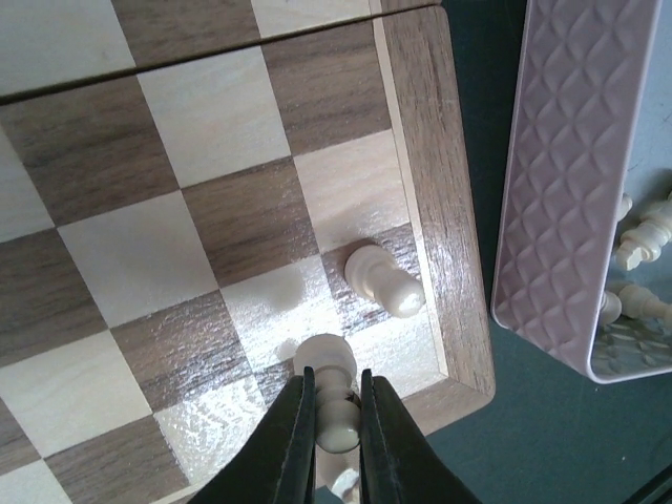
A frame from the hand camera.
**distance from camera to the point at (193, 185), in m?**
0.106 meters

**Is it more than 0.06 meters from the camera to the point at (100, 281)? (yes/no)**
Yes

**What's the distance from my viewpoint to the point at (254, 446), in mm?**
60 millimeters

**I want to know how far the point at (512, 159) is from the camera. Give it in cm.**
16.1 centimeters

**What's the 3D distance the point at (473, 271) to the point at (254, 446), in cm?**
10.3 centimeters

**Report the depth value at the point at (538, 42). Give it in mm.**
144 millimeters

